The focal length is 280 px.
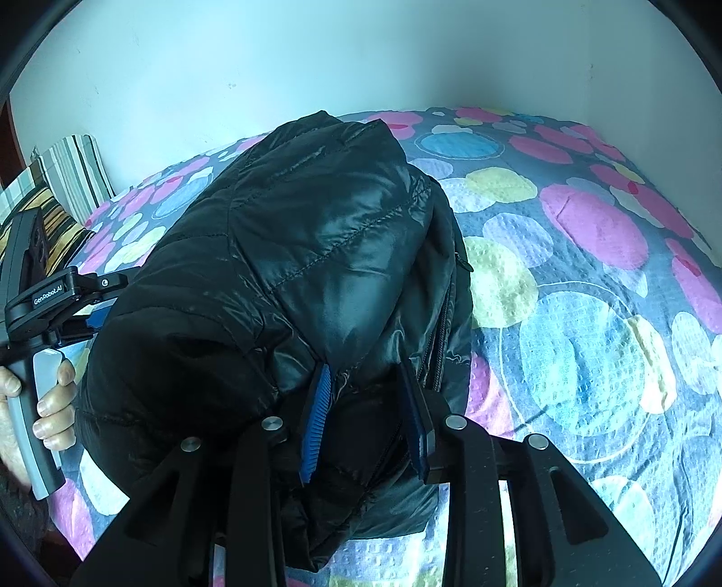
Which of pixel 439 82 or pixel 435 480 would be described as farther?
pixel 439 82

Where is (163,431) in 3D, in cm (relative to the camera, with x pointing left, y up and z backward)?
(7.3, -4.6, -7.2)

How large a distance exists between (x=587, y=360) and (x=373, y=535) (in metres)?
0.164

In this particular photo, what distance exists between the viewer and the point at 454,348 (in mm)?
131

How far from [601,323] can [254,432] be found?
0.227 meters

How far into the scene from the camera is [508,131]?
0.448 m

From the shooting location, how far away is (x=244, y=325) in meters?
0.090

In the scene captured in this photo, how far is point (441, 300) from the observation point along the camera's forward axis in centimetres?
12.5

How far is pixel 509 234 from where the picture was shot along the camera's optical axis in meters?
0.235

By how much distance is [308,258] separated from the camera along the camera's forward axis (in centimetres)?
10.5

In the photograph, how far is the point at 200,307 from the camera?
0.084m

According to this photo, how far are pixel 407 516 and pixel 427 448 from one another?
0.056 metres

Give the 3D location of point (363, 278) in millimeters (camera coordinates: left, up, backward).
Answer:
(1, 10, -109)

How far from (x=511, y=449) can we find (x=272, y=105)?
878mm

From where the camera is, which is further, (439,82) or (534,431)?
(439,82)

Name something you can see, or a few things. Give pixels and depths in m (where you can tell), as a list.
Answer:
- striped pillow (68,190)
- bed (587,280): 0.181 m
- black puffer jacket (289,289): 0.102 m

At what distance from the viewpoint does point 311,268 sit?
0.344 ft

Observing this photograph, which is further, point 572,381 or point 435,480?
point 572,381
